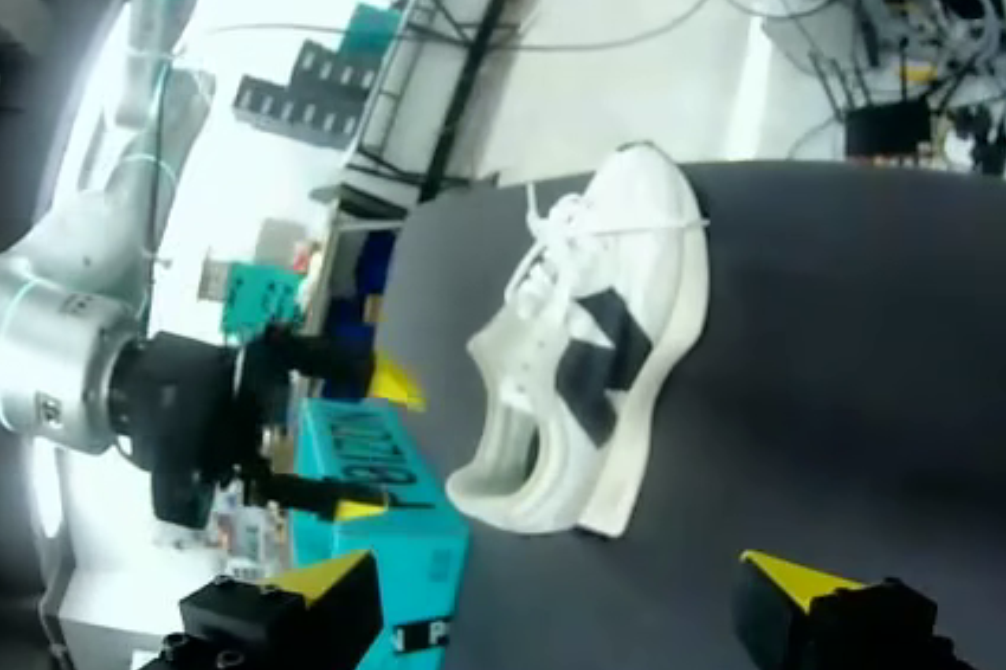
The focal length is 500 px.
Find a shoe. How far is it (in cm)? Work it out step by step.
Pixel: (602, 306)
Opposite edges: (502, 309), (668, 372)
Size in pixels = √((668 − 502)² + (372 − 309)²) = 178 px
Real size ≈ 11.8 cm
Depth = focal length × real size ÷ size in pixels = 500 × 11.8 ÷ 178 = 33.1 cm
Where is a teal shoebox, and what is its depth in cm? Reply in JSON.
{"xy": [346, 441], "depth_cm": 66.9}
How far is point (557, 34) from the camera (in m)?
2.206
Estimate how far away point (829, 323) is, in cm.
24.9
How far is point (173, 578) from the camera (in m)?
2.652
